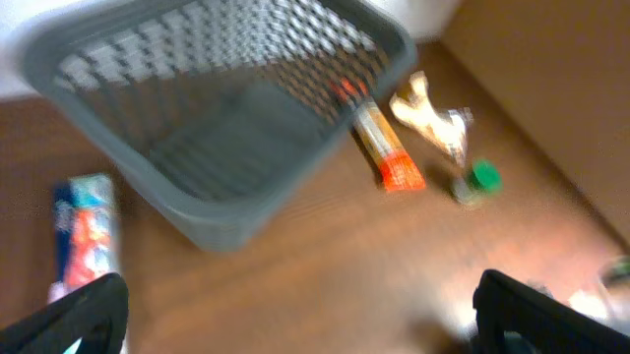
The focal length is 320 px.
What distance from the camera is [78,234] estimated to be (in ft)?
1.40

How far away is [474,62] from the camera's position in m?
0.99

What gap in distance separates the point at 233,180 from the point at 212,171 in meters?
0.04

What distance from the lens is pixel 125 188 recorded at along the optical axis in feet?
1.75

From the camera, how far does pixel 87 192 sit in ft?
1.50

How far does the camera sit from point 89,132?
0.889ft

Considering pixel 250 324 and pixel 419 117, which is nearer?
pixel 250 324

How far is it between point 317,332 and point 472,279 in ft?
1.08

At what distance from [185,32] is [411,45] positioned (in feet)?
1.12

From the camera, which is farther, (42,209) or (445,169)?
(445,169)

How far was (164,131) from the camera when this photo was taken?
566mm

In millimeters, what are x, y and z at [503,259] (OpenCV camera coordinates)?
(393, 170, 665)

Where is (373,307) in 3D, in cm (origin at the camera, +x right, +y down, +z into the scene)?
(9.8, 22.1, 54.3)

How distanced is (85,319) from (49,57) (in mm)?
352

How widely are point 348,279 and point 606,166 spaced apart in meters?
0.73

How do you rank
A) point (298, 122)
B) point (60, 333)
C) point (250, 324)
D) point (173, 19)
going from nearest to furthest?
point (60, 333)
point (173, 19)
point (250, 324)
point (298, 122)

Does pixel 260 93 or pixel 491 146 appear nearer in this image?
pixel 260 93

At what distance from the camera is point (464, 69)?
99.8 centimetres

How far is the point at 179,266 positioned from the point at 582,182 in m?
0.98

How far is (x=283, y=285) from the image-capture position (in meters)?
0.52

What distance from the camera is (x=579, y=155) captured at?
2.701 ft

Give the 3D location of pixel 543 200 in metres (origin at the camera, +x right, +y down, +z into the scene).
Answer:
(0.567, 0.055, 0.788)

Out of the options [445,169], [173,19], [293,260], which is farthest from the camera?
[445,169]
